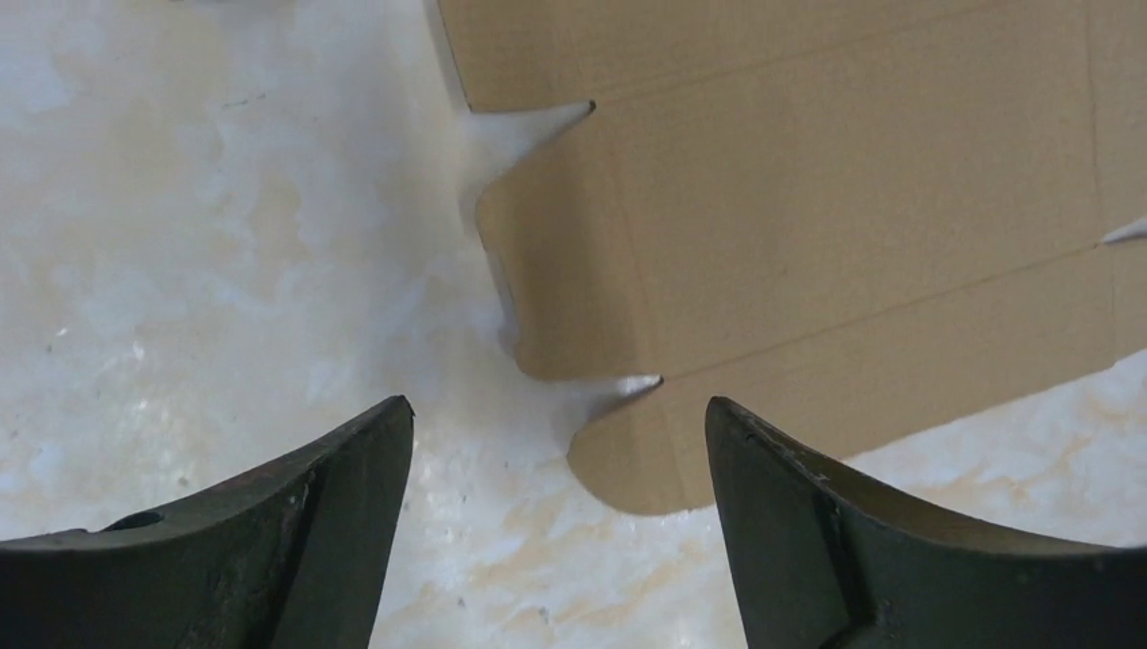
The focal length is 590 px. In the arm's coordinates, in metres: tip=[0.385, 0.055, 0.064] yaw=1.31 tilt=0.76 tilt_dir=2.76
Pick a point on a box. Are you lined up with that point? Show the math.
Box: at (802, 233)
Going straight down, the gripper lands at: (544, 374)
Error right in the image ≈ 0.088 m
Error up in the image ≈ 0.047 m
Image right, in the arm's axes = (cos(yaw), sin(yaw)) = (cos(1.31), sin(1.31)) = (0.258, 0.966)
Image up, in the arm's axes = (-sin(yaw), cos(yaw)) = (-0.966, 0.258)
Move = error right * image right + error up * image up = 0.088 * (0.258, 0.966) + 0.047 * (-0.966, 0.258) = (-0.023, 0.097) m
New position = tip + move = (0.385, 0.055) + (-0.023, 0.097) = (0.362, 0.152) m
Length of the move = sqrt((-0.023)^2 + 0.097^2) = 0.100 m
Lined up (within 0.02 m)? 0.100 >= 0.02, so no
